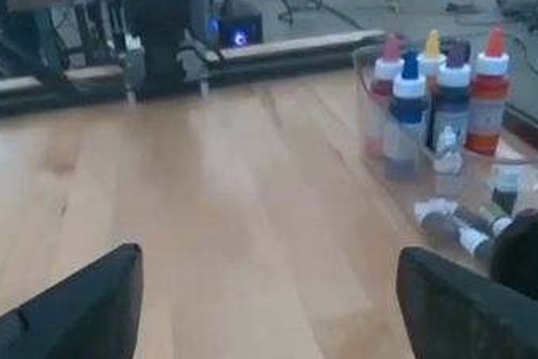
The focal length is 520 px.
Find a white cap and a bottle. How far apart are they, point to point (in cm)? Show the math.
White cap: pixel (494, 64), depth ≈ 45.6 cm
Bottle: pixel (407, 107), depth ≈ 45.1 cm
Gap across the image ≈ 8.9 cm
Depth gap = 45.6 - 45.1 = 0.5 cm
Straight-line distance = sqrt(gap across the image^2 + depth gap^2) = sqrt(8.9^2 + 0.5^2) = 8.9 cm
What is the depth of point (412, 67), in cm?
44.8
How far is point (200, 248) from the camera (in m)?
0.426
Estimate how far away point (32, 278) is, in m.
0.412
